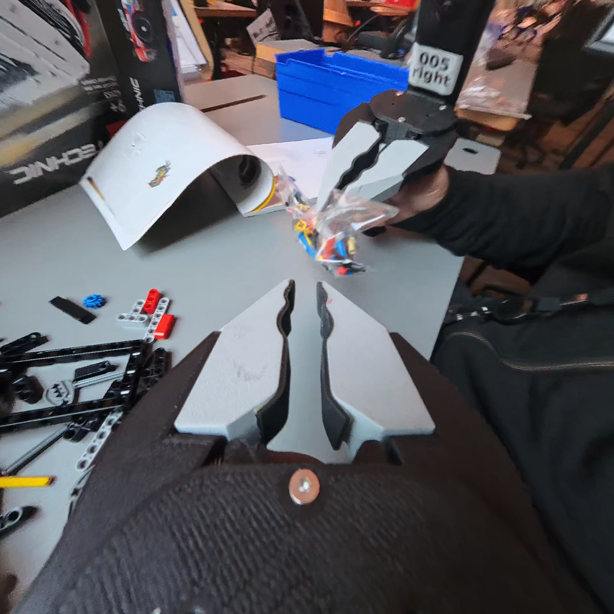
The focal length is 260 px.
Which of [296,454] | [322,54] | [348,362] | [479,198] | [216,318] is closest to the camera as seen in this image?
[348,362]

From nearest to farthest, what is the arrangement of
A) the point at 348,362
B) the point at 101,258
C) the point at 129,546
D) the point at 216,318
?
1. the point at 129,546
2. the point at 348,362
3. the point at 216,318
4. the point at 101,258

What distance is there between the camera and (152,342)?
207 mm

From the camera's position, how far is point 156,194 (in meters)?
0.260

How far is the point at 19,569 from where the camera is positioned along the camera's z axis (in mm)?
126

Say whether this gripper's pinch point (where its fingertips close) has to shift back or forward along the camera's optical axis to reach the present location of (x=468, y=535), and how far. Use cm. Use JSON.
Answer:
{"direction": "back", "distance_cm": 10.8}

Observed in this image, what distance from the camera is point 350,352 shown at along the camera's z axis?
0.282 ft

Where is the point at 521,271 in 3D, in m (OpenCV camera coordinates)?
(0.307, -0.051, 0.369)

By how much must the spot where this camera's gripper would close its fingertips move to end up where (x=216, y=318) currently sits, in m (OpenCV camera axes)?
(-0.081, 0.025, 0.079)

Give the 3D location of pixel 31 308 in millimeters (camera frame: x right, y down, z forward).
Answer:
(-230, 1, 214)

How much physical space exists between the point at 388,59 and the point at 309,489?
1191 millimetres

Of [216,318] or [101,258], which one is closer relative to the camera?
[216,318]

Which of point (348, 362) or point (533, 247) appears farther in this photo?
point (533, 247)

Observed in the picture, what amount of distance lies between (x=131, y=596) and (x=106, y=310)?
240 millimetres

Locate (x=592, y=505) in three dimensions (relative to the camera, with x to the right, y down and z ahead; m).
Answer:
(0.155, 0.108, 0.140)

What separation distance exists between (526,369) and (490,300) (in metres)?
0.099

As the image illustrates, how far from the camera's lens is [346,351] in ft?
0.283

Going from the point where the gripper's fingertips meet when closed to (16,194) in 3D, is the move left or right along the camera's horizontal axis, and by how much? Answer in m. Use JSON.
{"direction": "left", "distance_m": 0.319}

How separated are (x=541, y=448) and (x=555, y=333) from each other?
3.99 inches

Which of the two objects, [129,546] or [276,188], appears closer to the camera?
[129,546]

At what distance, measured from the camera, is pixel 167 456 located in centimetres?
5.8

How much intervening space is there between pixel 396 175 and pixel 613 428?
0.205 m

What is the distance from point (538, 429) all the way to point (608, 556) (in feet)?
0.201

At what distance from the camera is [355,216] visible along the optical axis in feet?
0.549

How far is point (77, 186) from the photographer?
329mm

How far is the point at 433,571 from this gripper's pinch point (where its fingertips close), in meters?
0.127

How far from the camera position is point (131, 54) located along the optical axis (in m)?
0.325
